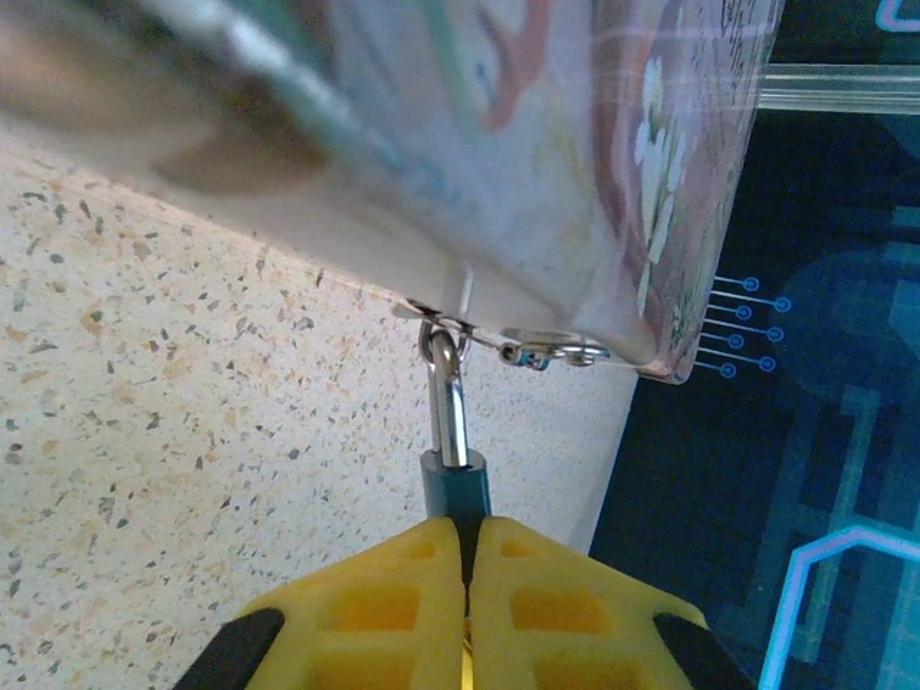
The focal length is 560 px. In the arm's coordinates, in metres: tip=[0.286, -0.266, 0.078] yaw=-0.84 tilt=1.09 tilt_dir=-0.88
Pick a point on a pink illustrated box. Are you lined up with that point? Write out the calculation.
Pink illustrated box: pixel (575, 160)
Going straight down, the gripper lands at: (192, 431)
Gap right in the picture ≈ 0.004 m
Gap up in the picture ≈ 0.063 m
Picture right, in the arm's axes = (cos(yaw), sin(yaw)) = (cos(-0.84), sin(-0.84)) = (0.667, -0.745)
Picture up, in the arm's axes = (-sin(yaw), cos(yaw)) = (0.745, 0.667)
Move = gap right × picture right + gap up × picture up = 0.004 × (0.667, -0.745) + 0.063 × (0.745, 0.667) = (0.050, 0.039) m
Target = tip + move = (0.286, -0.266) + (0.050, 0.039) = (0.336, -0.227) m
Distance to move = √(0.050² + 0.039²) = 0.063 m
Lined up (within 0.02 m)? 0.063 ≥ 0.02, so no
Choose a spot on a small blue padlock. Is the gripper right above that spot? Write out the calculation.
Small blue padlock: pixel (456, 488)
Going straight down, the gripper lands at: (192, 431)
Gap right in the picture ≈ 0.001 m
Gap up in the picture ≈ 0.013 m, ignoring height (the point only appears below the landing spot because of the viewpoint)
Picture right, in the arm's axes = (cos(yaw), sin(yaw)) = (cos(-0.84), sin(-0.84)) = (0.667, -0.745)
Picture up, in the arm's axes = (-sin(yaw), cos(yaw)) = (0.745, 0.667)
Move = gap right × picture right + gap up × picture up = 0.001 × (0.667, -0.745) + 0.013 × (0.745, 0.667) = (0.010, 0.008) m
Target = tip + move = (0.286, -0.266) + (0.010, 0.008) = (0.296, -0.258) m
Distance to move = √(0.010² + 0.008²) = 0.013 m
Lined up (within 0.02 m)? 0.013 < 0.02, so yes
